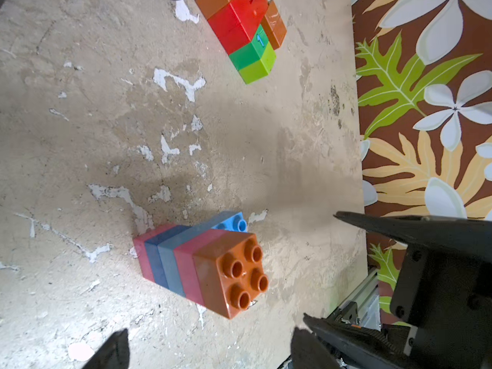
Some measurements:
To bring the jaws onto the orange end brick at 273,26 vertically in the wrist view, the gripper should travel 12 cm up.
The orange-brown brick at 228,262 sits 4 cm from the gripper's fingertips.
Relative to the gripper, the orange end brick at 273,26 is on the right.
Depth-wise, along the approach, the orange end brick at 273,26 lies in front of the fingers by 28 cm.
